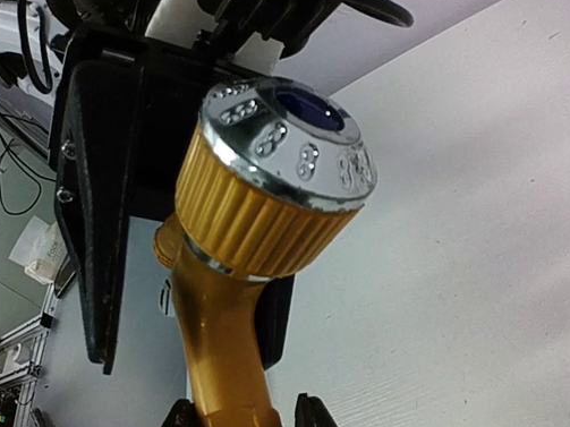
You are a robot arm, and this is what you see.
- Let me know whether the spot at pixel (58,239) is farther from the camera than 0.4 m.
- Yes.
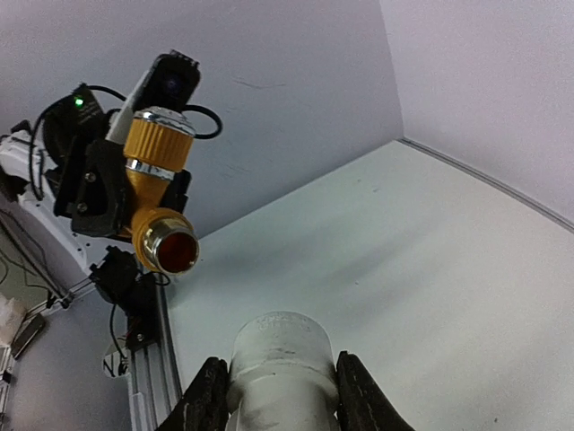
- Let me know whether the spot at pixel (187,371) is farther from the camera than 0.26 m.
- Yes.
